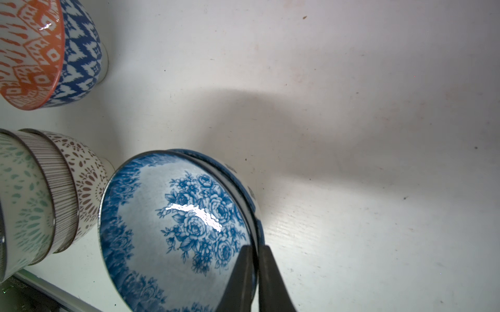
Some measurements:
> What side-to-side motion aligns the claw with the blue floral bowl at (176, 230), in cm? A rough figure will do.
Should be 6 cm left.
> How far forward is the blue floral bowl at (176, 230), measured from the fingertips along where the gripper points, in cm? A rough figure will do.
Looks like 4 cm.
